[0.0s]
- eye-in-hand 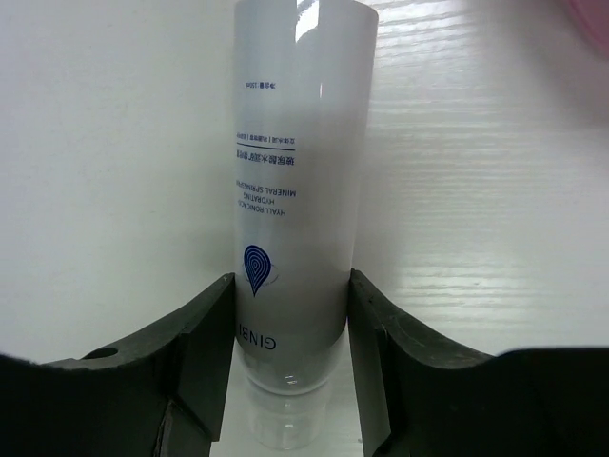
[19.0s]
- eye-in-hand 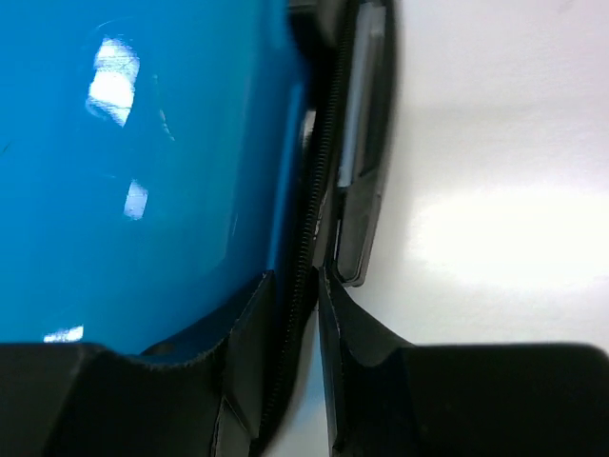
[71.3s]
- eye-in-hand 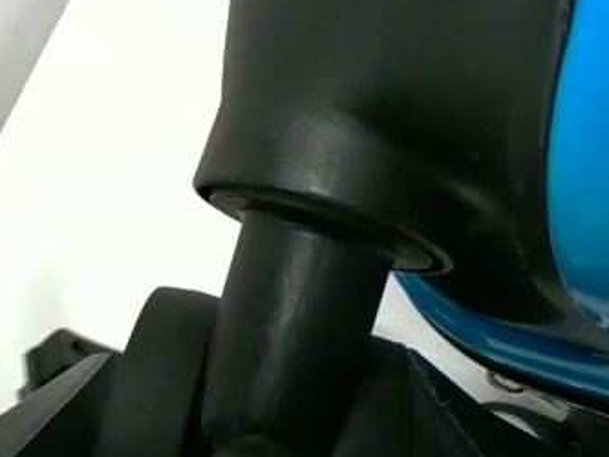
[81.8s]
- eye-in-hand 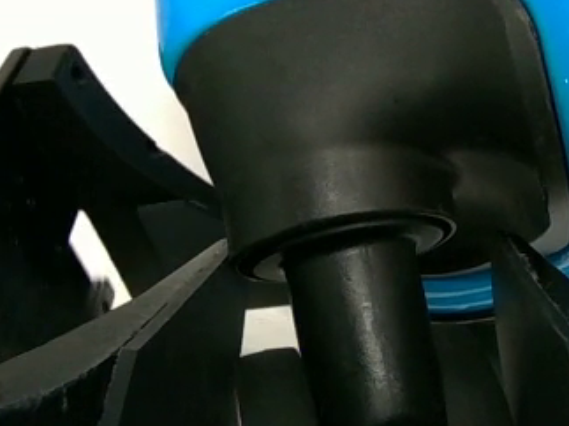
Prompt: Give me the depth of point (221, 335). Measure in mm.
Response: Roughly 128 mm.

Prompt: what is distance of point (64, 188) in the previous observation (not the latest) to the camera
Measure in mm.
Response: Roughly 549 mm from the viewpoint.

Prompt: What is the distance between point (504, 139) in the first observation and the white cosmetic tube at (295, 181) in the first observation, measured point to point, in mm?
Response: ~87 mm

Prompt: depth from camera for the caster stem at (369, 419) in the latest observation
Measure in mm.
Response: Its depth is about 114 mm.

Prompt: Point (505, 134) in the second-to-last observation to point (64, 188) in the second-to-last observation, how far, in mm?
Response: Roughly 506 mm.

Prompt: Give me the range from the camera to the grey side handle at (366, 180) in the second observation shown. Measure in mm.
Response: Somewhere near 154 mm.

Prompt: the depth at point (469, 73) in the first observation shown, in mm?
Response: 136 mm, roughly.

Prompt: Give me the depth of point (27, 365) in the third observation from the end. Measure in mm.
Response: Point (27, 365) in the third observation from the end sits about 33 mm away.

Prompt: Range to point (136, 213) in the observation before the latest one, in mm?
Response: Close to 485 mm.

